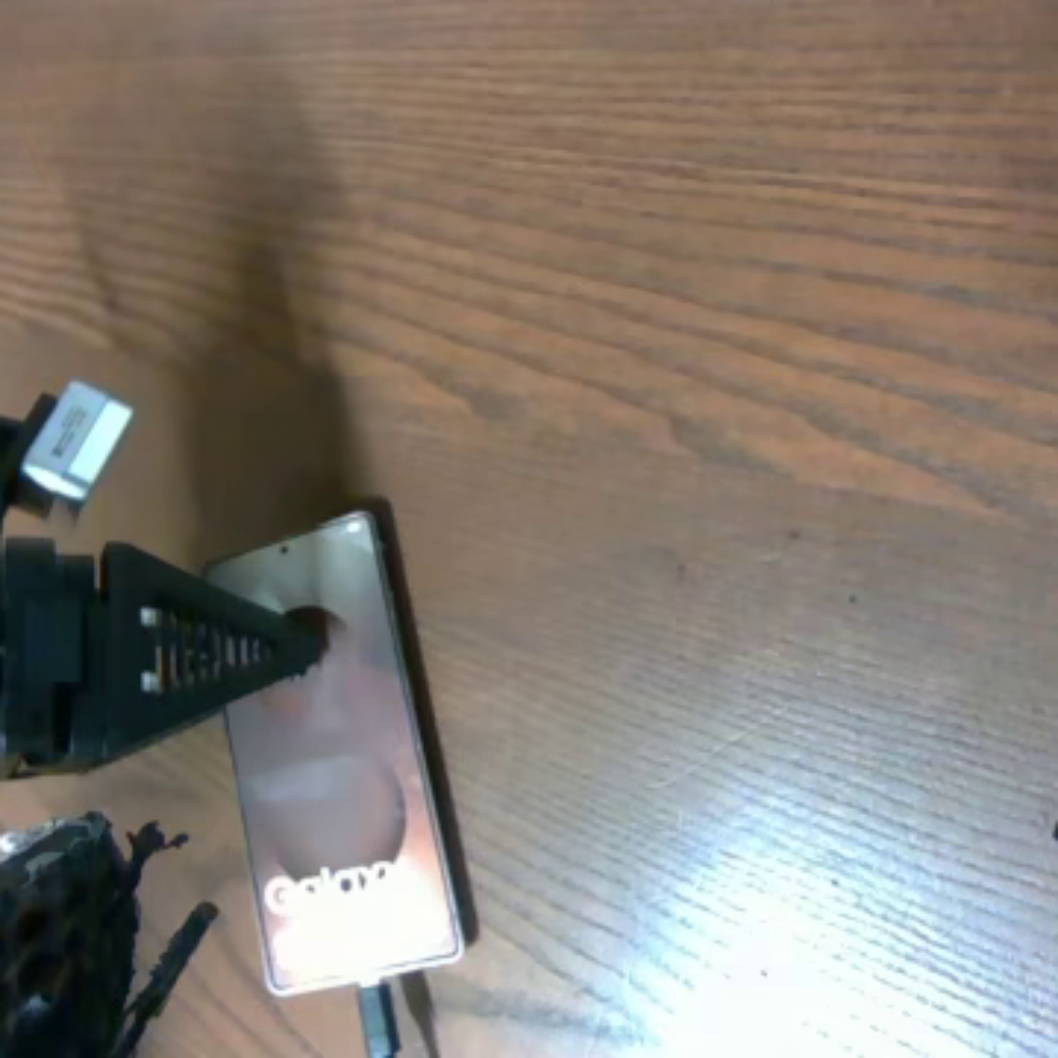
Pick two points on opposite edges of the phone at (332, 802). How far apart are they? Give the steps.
True span: about 16.5 cm
Opposite edges: (279, 543), (369, 981)
Span in the image = sqrt((369 - 279)^2 + (981 - 543)^2) = 447 px
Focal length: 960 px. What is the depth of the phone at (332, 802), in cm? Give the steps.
Distance = focal length * true span / span in the image = 960 * 16.5 / 447 = 35.4 cm
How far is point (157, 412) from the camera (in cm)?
43.7
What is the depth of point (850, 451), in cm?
28.0
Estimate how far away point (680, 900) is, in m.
0.295
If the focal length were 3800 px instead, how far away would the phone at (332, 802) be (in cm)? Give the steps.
Distance = focal length * true span / span in the image = 3800 * 16.5 / 447 = 140.3 cm
